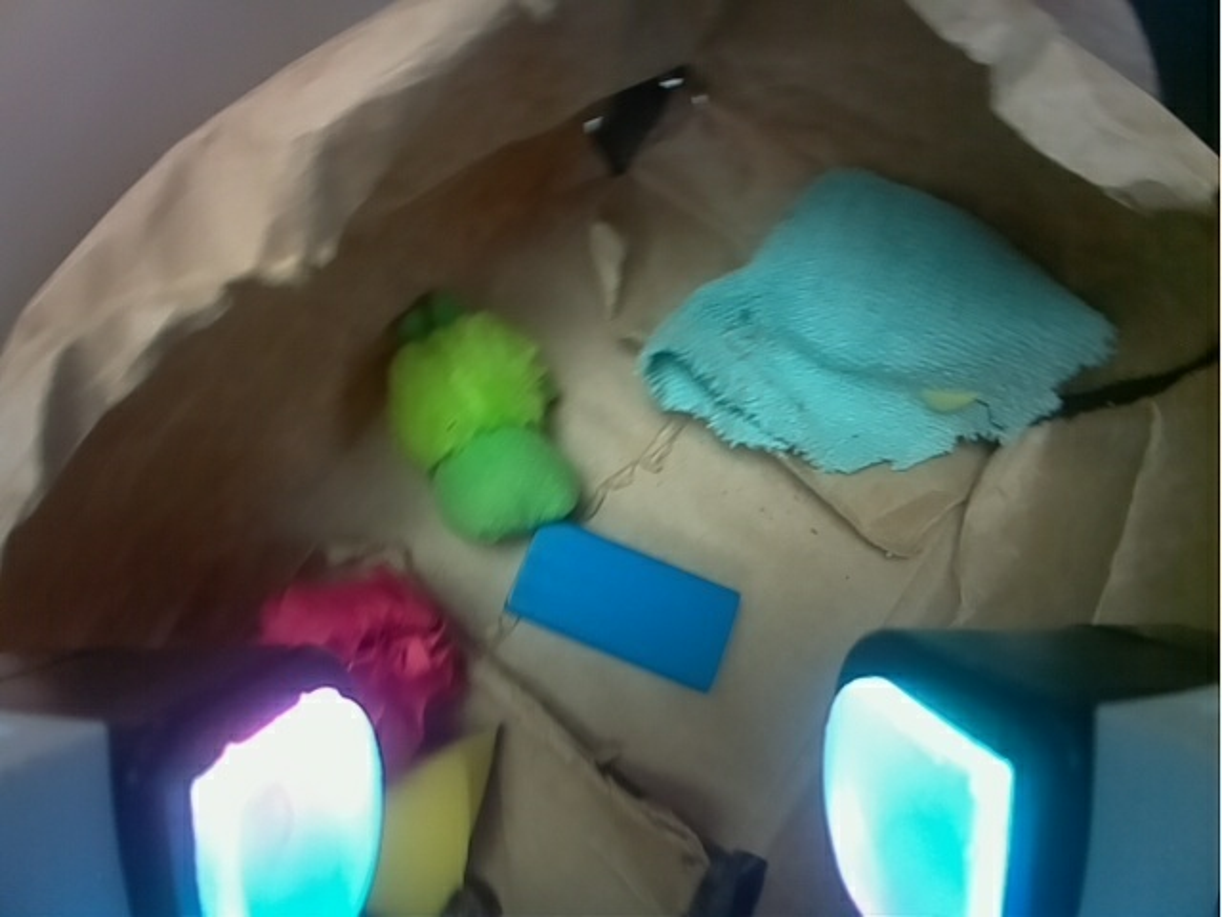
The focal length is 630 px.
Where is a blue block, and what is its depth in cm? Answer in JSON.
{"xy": [583, 587], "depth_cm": 17.8}
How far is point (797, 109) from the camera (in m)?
0.169
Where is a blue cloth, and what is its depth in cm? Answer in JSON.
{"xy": [881, 300], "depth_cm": 17.7}
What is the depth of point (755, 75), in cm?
16.0
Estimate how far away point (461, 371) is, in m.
0.166
